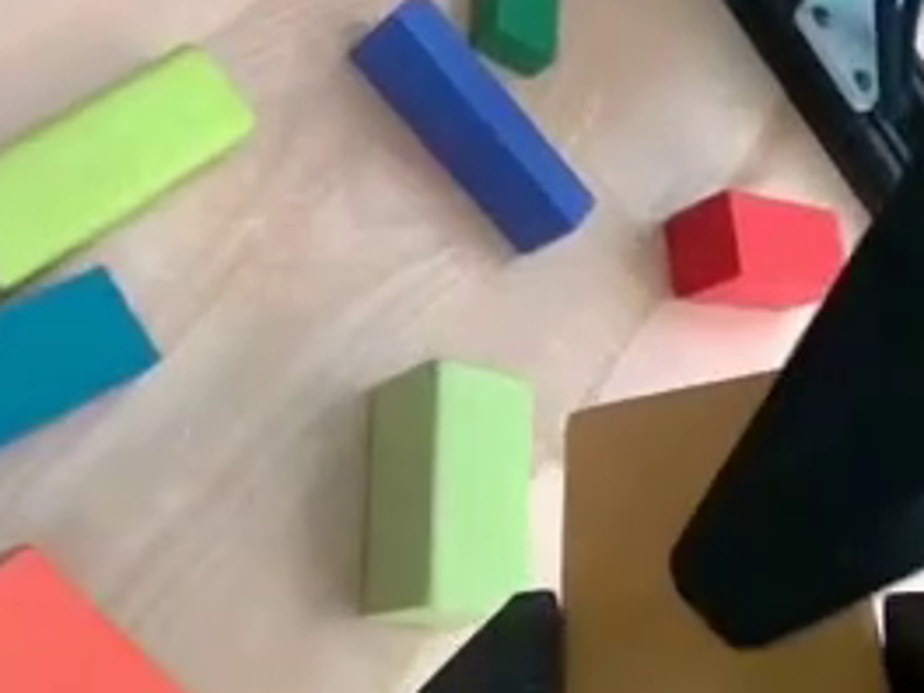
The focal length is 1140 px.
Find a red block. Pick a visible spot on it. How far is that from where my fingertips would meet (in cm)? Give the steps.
Where the fingertips would meet: pixel (713, 640), depth: about 10.9 cm
Red block: pixel (757, 250), depth: about 36.8 cm
Forward = object depth - fingertip depth = 36.8 - 10.9 = 25.9 cm
Right of the fingertips: about 3.9 cm
Down from the fingertips: about -8.2 cm
Straight-line distance = sqrt(forward^2 + right^2 + down^2) = sqrt(25.9^2 + 3.9^2 + (-8.2)^2) = 27.4 cm
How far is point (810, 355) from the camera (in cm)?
9.7
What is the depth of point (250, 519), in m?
0.262
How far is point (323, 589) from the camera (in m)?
0.271
